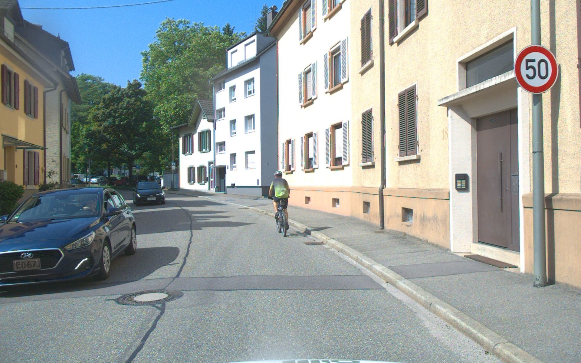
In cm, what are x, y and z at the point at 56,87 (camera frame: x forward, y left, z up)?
(2288, 1120, 404)

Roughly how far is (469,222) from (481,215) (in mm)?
238

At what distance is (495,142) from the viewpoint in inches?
335

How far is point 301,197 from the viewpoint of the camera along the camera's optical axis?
22947mm

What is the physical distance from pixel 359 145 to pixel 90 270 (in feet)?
34.2

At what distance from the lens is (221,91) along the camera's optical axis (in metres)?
44.5

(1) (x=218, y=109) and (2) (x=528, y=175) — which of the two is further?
(1) (x=218, y=109)

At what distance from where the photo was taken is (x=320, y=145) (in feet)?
67.2

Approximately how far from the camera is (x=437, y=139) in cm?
1007

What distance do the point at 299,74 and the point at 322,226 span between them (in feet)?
33.6

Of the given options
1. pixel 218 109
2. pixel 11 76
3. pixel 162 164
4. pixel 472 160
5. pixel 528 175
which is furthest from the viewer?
pixel 162 164

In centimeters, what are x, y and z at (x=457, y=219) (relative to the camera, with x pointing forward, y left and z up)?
(914, -304, -72)

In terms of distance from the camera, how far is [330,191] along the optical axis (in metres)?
19.1

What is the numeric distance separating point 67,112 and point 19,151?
12135 mm

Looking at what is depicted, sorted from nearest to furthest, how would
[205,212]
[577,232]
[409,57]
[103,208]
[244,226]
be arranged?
[577,232], [103,208], [409,57], [244,226], [205,212]

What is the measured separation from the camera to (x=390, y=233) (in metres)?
12.1

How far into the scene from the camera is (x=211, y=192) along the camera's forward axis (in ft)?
151

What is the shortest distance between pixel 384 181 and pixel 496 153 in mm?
4928

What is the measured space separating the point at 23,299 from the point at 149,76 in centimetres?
5839

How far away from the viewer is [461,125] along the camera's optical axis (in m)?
9.12

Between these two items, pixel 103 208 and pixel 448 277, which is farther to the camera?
pixel 103 208

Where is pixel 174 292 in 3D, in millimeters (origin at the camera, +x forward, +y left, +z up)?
(6925, 1706, -1533)

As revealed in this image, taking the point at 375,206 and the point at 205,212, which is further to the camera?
the point at 205,212
